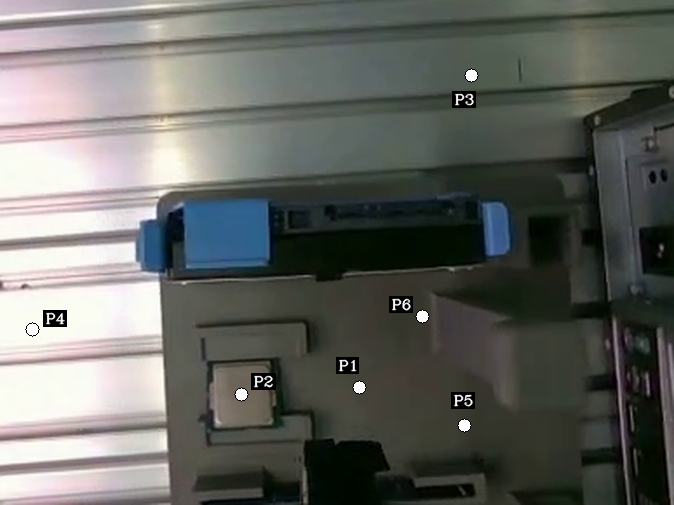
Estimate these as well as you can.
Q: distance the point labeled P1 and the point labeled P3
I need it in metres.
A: 0.180m.
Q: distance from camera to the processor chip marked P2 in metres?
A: 0.356m.
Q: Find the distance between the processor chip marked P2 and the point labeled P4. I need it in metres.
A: 0.119m.
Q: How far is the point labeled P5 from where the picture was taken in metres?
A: 0.376m.
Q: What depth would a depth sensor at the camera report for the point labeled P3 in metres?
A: 0.381m.
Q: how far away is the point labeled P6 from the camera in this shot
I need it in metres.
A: 0.372m.
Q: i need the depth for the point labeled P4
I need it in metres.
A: 0.364m.
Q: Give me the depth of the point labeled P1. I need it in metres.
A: 0.370m.
